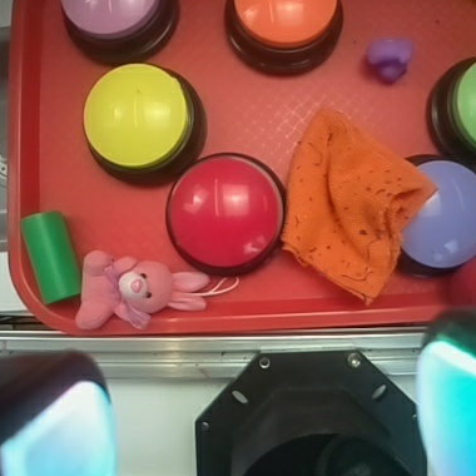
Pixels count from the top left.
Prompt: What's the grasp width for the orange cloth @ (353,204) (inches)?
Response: Roughly 3.6 inches.

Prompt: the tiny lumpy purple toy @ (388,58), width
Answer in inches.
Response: That'd be about 1.2 inches.

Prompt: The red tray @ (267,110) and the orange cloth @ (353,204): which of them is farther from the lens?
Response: Farther: the red tray

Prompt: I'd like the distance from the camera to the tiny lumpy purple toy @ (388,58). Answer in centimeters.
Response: Estimated at 28.6 centimeters.

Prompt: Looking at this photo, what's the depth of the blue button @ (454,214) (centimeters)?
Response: Looks like 27.1 centimeters.

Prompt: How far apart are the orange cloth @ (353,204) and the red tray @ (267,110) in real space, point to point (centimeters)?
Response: Roughly 10.2 centimeters.

